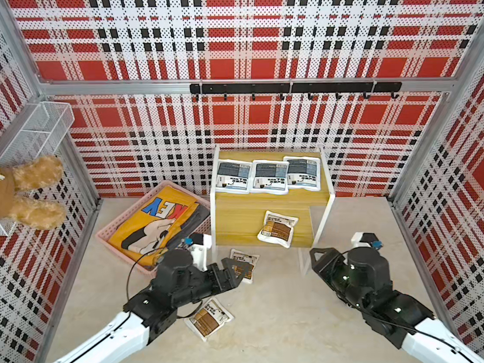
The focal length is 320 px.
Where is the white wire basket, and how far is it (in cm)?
(42, 127), 90.0 cm
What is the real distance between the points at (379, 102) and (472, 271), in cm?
56.0
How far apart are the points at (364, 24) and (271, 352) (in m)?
0.889
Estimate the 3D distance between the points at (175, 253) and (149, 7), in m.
0.617
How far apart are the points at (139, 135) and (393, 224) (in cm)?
95.3
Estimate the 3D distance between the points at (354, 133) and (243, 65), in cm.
44.5
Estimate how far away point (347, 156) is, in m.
1.158
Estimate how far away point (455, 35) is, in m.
0.837
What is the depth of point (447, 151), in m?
0.992
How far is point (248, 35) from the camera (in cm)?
83.0
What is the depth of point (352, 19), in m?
0.801
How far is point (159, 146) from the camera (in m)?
1.114
